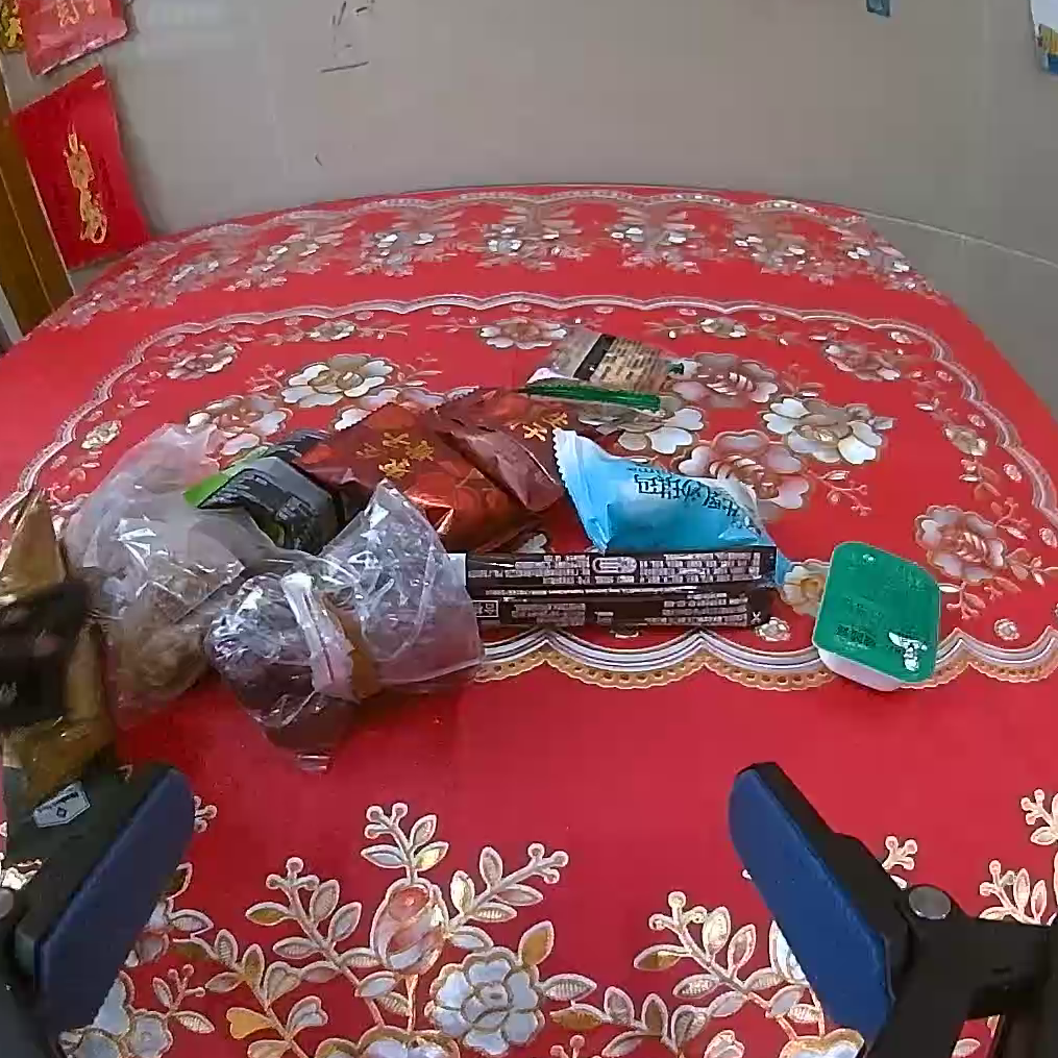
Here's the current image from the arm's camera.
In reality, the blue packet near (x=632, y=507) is twenty-seven millimetres wide.
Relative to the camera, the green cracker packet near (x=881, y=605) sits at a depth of one hundred seventy-four millimetres.
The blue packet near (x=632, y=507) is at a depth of one hundred eighty-nine millimetres.
